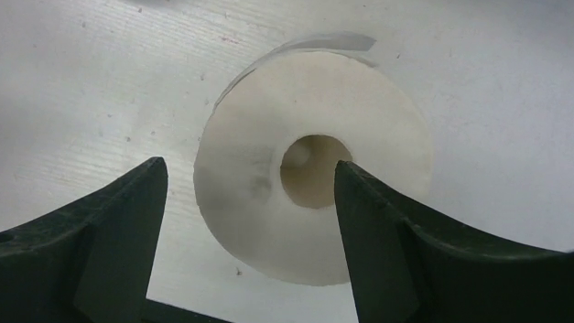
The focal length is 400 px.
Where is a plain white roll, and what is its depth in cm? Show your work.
Location: (312, 93)
Endpoints: (229, 251), (385, 77)
Size in the image = sqrt((385 - 229)^2 + (251 - 77)^2) = 234 px
Real size: about 10.7 cm
Distance from the camera = focal length * real size / size in the image = 400 * 10.7 / 234 = 18.3 cm
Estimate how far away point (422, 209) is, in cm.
9.5
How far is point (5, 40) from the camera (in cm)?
26.8
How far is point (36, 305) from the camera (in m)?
0.061
